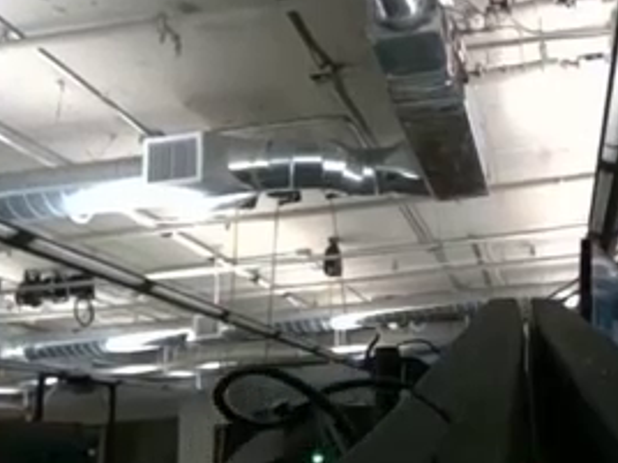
What is the distance between the camera and point (508, 236) in feet?
About 15.7 ft
Need depth of point (416, 302) from the camera. (Unit: feet)
About 17.6 ft
Range to point (464, 249) in feet?
About 16.5 ft
Taking point (65, 35) as the reference, how far behind it is point (501, 146) in depth in feet?
About 2.1 ft
How far is point (508, 236) away from point (21, 199) in feet?
About 9.2 ft
between point (21, 199) and point (26, 302) which is further from camera
Point (26, 302)
